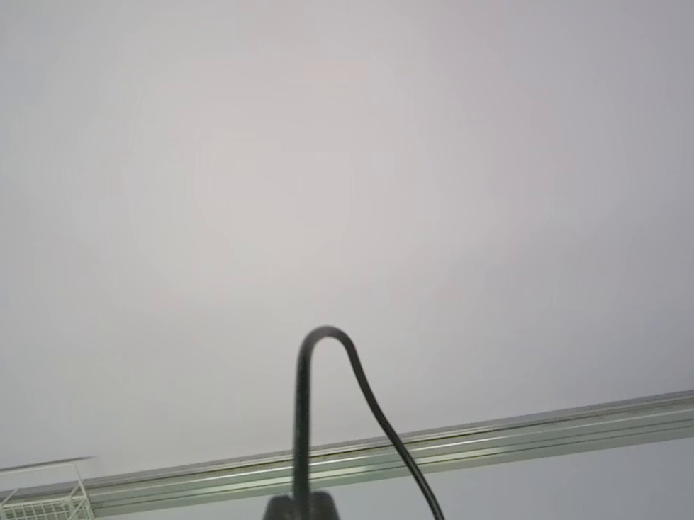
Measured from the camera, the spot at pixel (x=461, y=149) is 18.9 inches away.
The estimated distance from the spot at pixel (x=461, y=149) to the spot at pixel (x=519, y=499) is 14.6 inches.
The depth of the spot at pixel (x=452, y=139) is 18.8 inches.
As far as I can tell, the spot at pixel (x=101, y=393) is 21.1 inches from the camera.
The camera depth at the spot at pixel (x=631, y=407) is 21.1 inches.
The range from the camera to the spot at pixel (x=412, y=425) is 21.6 inches.
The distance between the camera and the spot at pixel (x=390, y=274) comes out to 20.0 inches.
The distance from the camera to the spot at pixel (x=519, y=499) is 22.3 inches.
